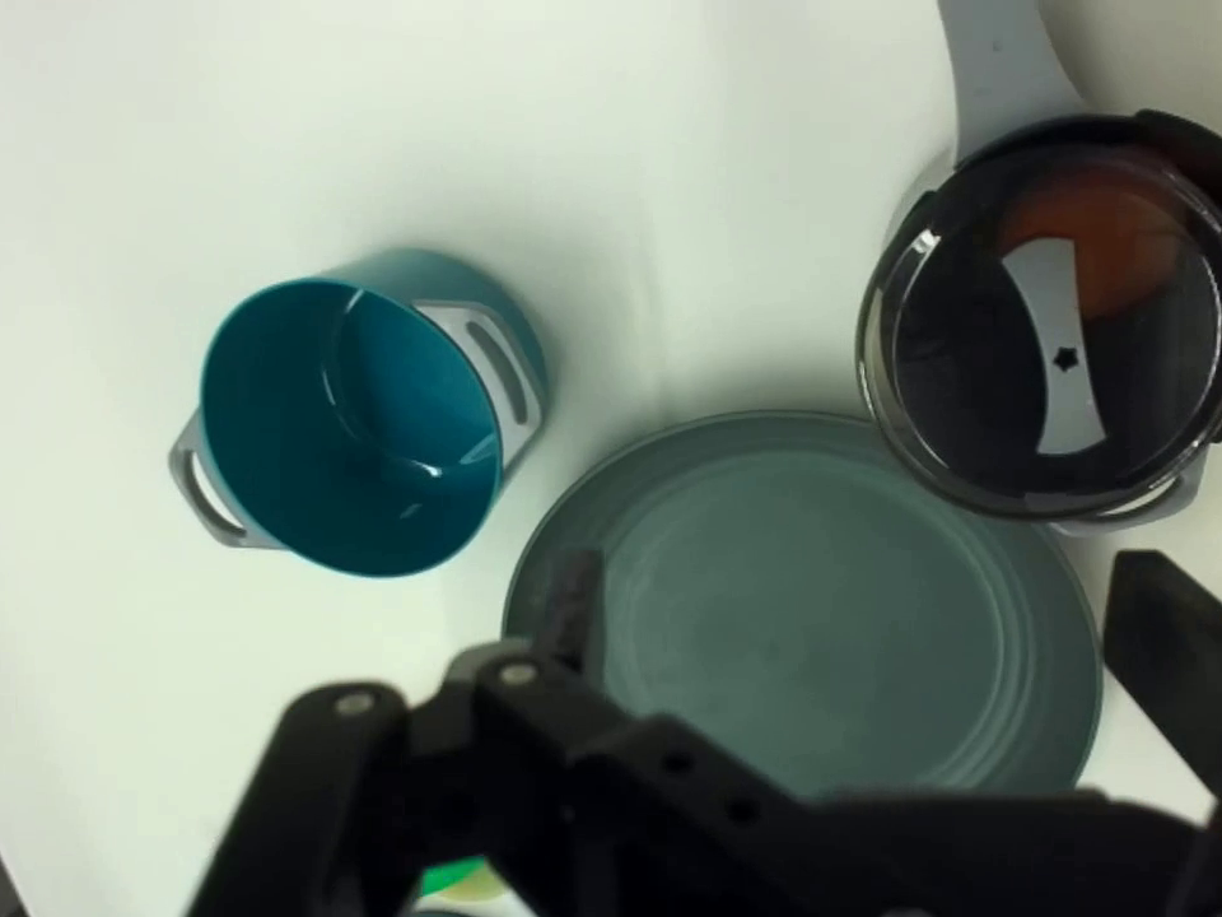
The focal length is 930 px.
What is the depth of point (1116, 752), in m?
0.427
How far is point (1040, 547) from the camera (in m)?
0.361
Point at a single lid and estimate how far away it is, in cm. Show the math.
Location: (1060, 339)
Endpoints: (1057, 144), (1057, 517)
Size in pixels = 517 - 144 = 373 px
Actual size ≈ 11.6 cm
Distance from the camera = focal length * actual size / size in pixels = 930 * 11.6 / 373 = 28.9 cm
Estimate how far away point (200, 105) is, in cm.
38.1
